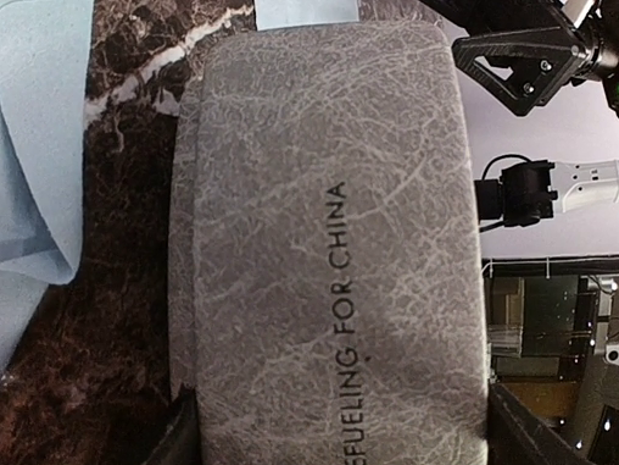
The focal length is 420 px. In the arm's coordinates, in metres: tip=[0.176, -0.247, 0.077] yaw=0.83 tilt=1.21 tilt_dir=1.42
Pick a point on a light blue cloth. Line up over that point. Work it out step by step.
Light blue cloth: at (22, 16)
Spot straight below the gripper: (156, 367)
Error right in the picture ≈ -0.056 m
Error up in the picture ≈ 0.099 m
Picture right, in the arm's axes = (cos(yaw), sin(yaw)) = (cos(0.83), sin(0.83)) = (0.675, 0.738)
Picture up, in the arm's axes = (-sin(yaw), cos(yaw)) = (-0.738, 0.675)
Move = error right × picture right + error up × picture up = -0.056 × (0.675, 0.738) + 0.099 × (-0.738, 0.675) = (-0.111, 0.025) m
New position = tip + move = (0.176, -0.247) + (-0.111, 0.025) = (0.065, -0.222) m
Distance to move = √((-0.111)² + 0.025²) = 0.114 m
Already lined up (within 0.02 m)? 0.114 ≥ 0.02, so no
